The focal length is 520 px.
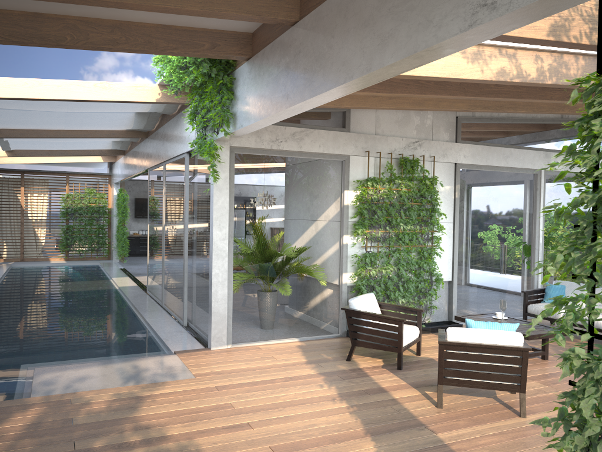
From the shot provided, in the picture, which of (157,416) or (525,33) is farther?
(157,416)

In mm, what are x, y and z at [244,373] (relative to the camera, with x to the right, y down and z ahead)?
(-631, 1639, 5802)

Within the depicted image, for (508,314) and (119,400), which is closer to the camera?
(119,400)

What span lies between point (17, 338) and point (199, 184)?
3.42 metres

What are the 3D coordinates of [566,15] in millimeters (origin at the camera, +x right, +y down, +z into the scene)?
(2193, -1741, 4307)

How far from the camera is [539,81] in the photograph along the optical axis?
6.04 meters

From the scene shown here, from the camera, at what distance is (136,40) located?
16.4ft

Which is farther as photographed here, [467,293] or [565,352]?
[467,293]

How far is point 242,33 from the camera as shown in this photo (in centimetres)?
543

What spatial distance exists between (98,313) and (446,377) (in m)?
6.73

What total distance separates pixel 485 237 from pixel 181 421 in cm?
618

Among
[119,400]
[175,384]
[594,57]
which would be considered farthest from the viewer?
[594,57]

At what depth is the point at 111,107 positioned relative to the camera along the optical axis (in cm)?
838

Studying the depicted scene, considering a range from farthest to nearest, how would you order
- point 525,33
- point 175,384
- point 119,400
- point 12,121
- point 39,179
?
point 39,179 > point 12,121 > point 175,384 > point 119,400 > point 525,33

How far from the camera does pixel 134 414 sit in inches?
181

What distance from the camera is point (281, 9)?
14.2 ft

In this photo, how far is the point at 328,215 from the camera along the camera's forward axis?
7.51m

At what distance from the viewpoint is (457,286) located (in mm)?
8517

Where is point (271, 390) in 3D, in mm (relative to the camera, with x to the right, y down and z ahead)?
(-300, 1658, 5260)

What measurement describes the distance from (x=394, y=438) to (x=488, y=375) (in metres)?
1.18

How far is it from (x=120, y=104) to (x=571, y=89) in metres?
6.80

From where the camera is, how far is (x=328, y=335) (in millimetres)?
7568

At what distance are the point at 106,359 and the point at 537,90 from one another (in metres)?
6.77
